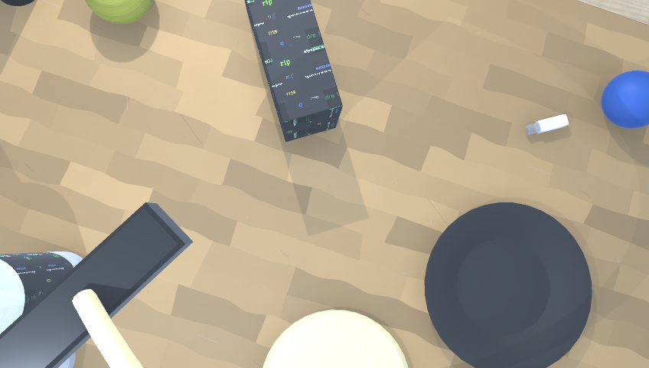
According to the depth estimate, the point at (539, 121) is 0.615 meters from the camera.
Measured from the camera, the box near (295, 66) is 0.515 meters away.
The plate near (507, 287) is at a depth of 0.602 meters.
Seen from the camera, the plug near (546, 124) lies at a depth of 0.614 meters.
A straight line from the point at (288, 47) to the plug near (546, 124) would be 0.321 meters long.
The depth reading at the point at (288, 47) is 0.517 meters.
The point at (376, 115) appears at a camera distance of 0.620 meters.
